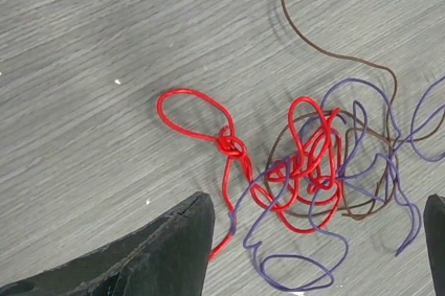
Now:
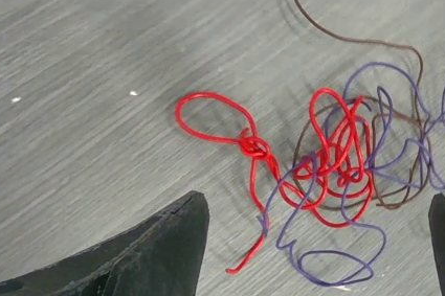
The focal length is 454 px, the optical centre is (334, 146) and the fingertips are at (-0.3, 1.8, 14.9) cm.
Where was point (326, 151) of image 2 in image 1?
[300, 157]
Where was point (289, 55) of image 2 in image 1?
[273, 63]
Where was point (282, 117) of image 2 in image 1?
[259, 121]
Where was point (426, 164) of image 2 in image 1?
[392, 180]
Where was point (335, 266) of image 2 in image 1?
[297, 272]
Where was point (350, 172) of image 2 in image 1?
[320, 179]
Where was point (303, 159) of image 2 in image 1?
[276, 163]
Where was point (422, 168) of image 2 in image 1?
[388, 184]
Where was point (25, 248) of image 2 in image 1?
out of view
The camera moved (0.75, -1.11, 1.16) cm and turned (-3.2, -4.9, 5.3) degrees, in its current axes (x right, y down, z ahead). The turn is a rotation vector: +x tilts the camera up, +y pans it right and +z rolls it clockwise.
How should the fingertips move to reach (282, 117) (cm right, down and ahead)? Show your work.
Match in image 1: (259, 121)
Lens distortion: small
With the camera's turn undone = (259, 121) rotated by (3.2, 4.9, -5.3) degrees = (295, 101)
Shift in y = 101 - 117 = -16 px
Pixels from centre = 101 - 146 = -45 px
Depth = (focal length * move down - pixels from centre * move ahead) / shift = (454 * (-1.11) - (-45) * 1.16) / (-16) = (-503.94 - (-52.2)) / (-16) = -451.74 / (-16) = 28.2 cm
Right of the camera = (x - centre x) * depth / focal length = (282 - 334) * 28.2 / 454 = -3.2 cm
Down from the camera = (y - centre y) * depth / focal length = (117 - 146) * 28.2 / 454 = -1.8 cm
From the fingertips = (right, down, depth) - fingertips = (-3.2, -1.8, 28.2) - (-0.3, 1.8, 14.9) = (-2.9, -3.6, 13.3) cm
Between the fingers? no
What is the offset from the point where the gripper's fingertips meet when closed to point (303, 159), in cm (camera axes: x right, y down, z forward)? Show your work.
Match in image 1: (276, 163)
Lens distortion: small
With the camera's turn undone = (276, 163) rotated by (3.2, 4.9, -5.3) degrees = (316, 141)
Shift in y = 141 - 159 = -18 px
Pixels from centre = 141 - 146 = -5 px
Depth = (focal length * move down - pixels from centre * move ahead) / shift = (454 * (-1.11) - (-5) * 1.16) / (-18) = (-503.94 - (-5.8)) / (-18) = -498.14 / (-18) = 27.7 cm
Right of the camera = (x - centre x) * depth / focal length = (303 - 334) * 27.7 / 454 = -1.9 cm
Down from the camera = (y - centre y) * depth / focal length = (159 - 146) * 27.7 / 454 = 0.8 cm
From the fingertips = (right, down, depth) - fingertips = (-1.9, 0.8, 27.7) - (-0.3, 1.8, 14.9) = (-1.6, -1.0, 12.8) cm
Between the fingers? no
